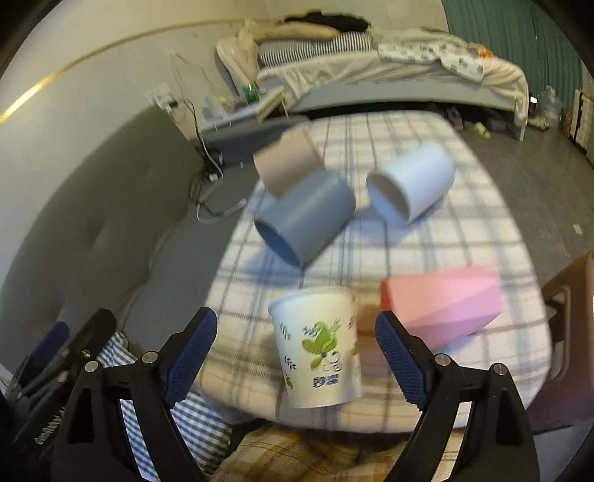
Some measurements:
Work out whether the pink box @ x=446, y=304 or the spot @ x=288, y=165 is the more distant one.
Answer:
the spot @ x=288, y=165
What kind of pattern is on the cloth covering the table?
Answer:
A plaid pattern
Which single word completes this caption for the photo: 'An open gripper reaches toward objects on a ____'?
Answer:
Table
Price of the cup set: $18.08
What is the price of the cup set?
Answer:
The cup set costs $18.08.
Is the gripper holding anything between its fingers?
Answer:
No, the gripper's fingers are open and don't appear to be gripping anything.
